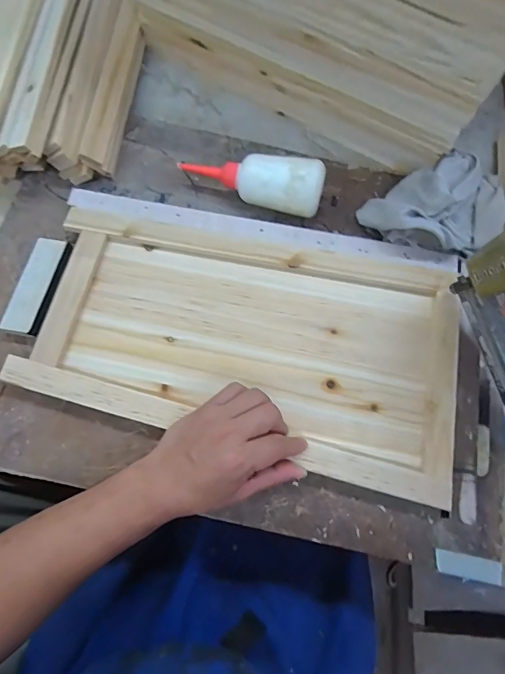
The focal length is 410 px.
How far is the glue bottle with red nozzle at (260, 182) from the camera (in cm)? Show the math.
Opposite edges: (178, 163), (321, 191)
Actual size ≈ 16.9 cm
Apparent size = √((321 − 178)² + (191 − 163)²) = 146 px
Depth = focal length × actual size / apparent size = 410 × 16.9 / 146 = 47.5 cm
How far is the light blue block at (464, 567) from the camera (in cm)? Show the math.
Opposite edges: (435, 560), (501, 574)
Actual size ≈ 6.5 cm
Apparent size = √((501 − 435)² + (574 − 560)²) = 67 px
Depth = focal length × actual size / apparent size = 410 × 6.5 / 67 = 39.8 cm
